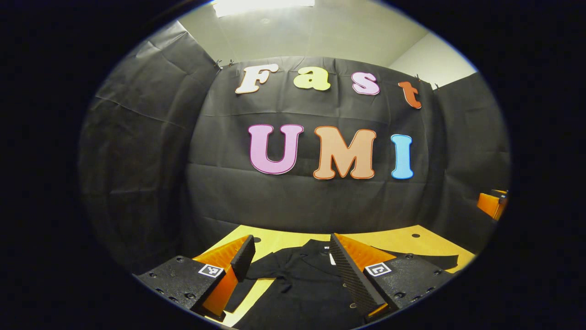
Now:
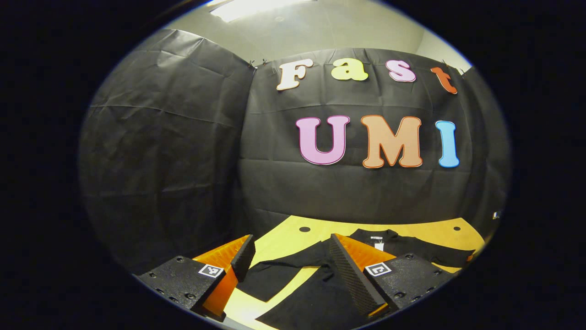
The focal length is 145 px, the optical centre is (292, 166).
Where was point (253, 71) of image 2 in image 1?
[217, 71]
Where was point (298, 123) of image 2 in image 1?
[251, 129]
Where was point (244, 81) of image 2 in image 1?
[205, 80]
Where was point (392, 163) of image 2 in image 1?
[343, 174]
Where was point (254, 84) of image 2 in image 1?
[214, 85]
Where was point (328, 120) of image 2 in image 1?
[282, 128]
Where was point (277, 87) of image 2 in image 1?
[236, 90]
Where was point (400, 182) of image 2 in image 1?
[352, 193]
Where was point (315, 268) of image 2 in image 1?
[271, 280]
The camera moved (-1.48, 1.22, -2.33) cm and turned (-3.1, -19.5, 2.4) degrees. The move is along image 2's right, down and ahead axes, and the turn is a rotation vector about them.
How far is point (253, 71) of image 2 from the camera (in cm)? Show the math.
Same point in image 1: (217, 71)
Lens distortion: too large to triangulate
Estimated depth ≈ 100.7 cm
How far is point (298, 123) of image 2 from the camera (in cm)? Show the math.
Same point in image 1: (251, 129)
Lens distortion: too large to triangulate
Estimated depth ≈ 82.3 cm
